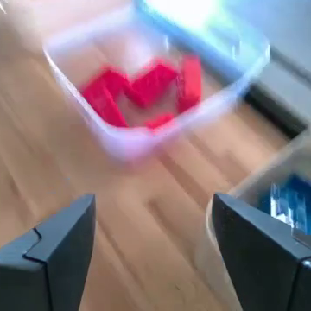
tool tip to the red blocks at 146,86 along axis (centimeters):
23.7
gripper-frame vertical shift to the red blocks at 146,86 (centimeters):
up by 1.7
